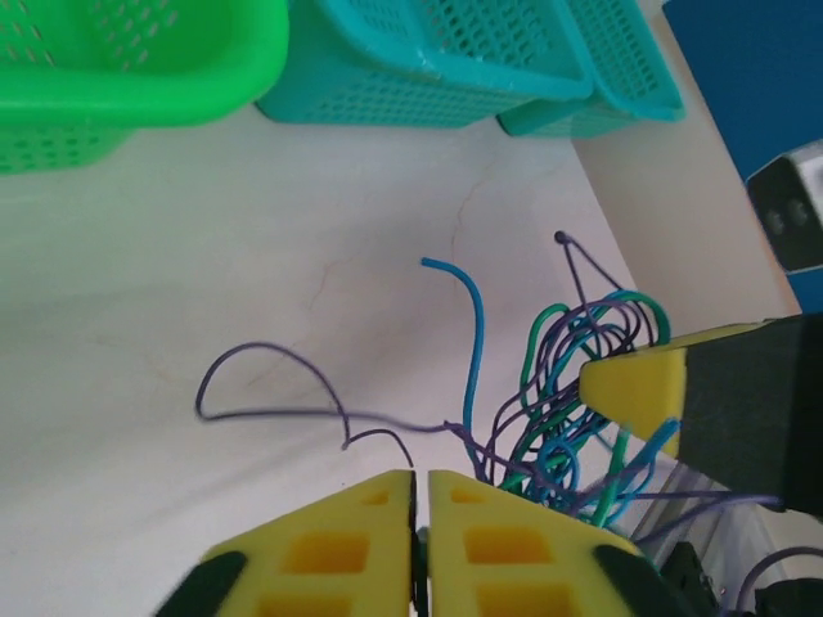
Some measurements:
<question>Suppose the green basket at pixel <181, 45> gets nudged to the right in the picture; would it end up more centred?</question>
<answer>yes</answer>
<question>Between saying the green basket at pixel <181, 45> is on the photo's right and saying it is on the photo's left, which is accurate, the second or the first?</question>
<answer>the second</answer>
